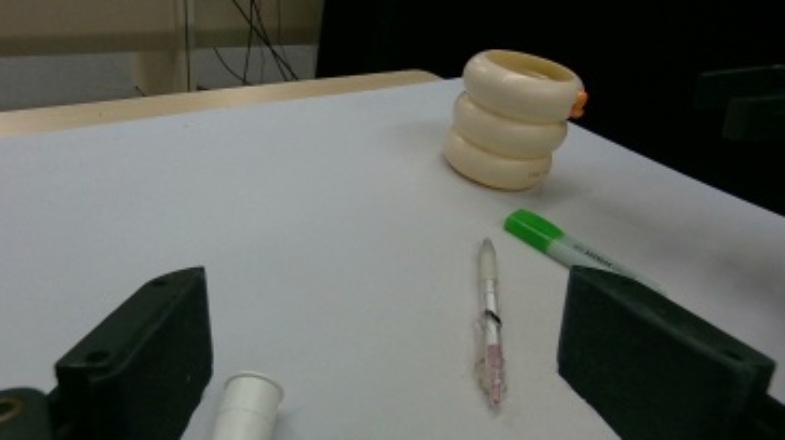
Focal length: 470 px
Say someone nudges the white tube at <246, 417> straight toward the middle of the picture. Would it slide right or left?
right

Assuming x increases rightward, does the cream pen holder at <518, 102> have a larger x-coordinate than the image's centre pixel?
yes

